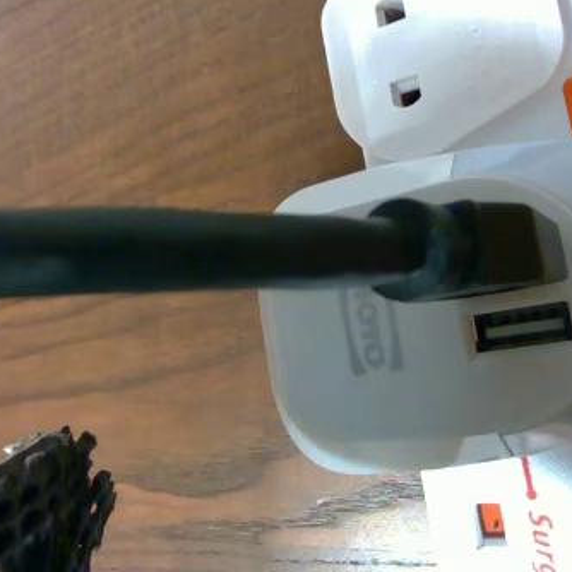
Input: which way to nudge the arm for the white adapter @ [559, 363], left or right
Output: right
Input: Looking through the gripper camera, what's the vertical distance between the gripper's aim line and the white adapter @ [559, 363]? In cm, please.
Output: up 3 cm
